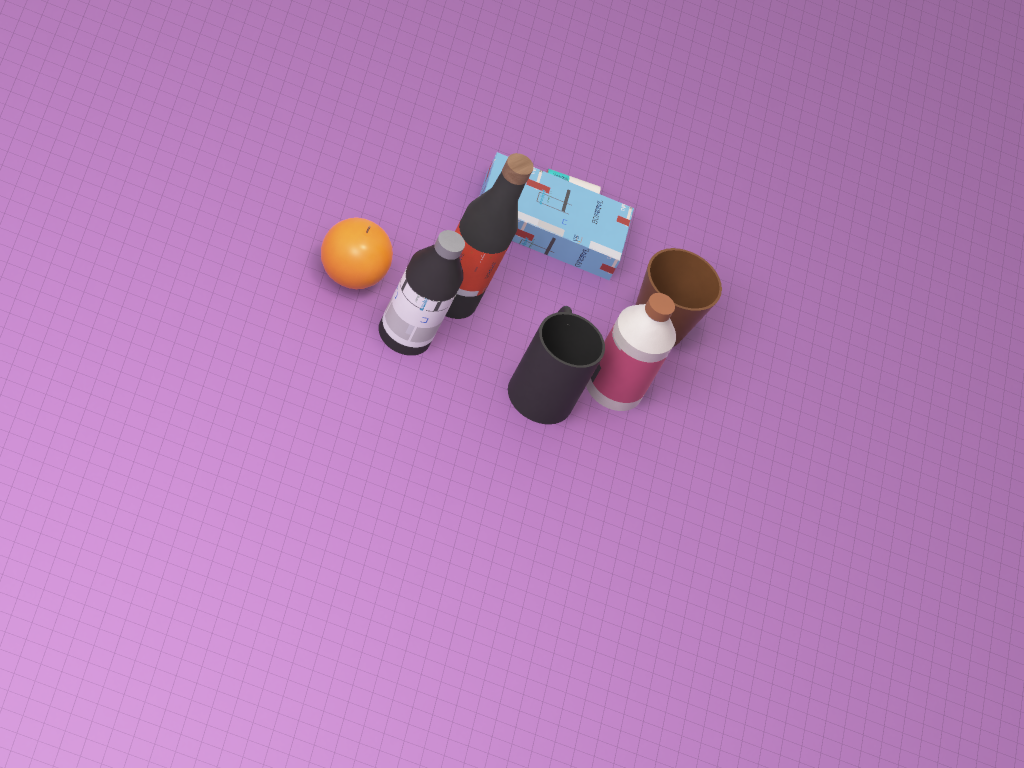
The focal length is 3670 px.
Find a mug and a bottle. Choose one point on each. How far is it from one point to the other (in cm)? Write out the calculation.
Mug: pixel (556, 367), depth ≈ 394.7 cm
Bottle: pixel (634, 353), depth ≈ 399.3 cm
Offset across the image ≈ 8.7 cm
Depth offset = 399.3 − 394.7 = 4.6 cm
Total distance = √(offset across the image² + depth offset²) = √(8.7² + 4.6²) = 9.8 cm
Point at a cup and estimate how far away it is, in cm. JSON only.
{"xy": [682, 286], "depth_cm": 415.8}
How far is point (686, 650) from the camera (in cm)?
388.8
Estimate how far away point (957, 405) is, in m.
4.252
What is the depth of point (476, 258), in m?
3.991
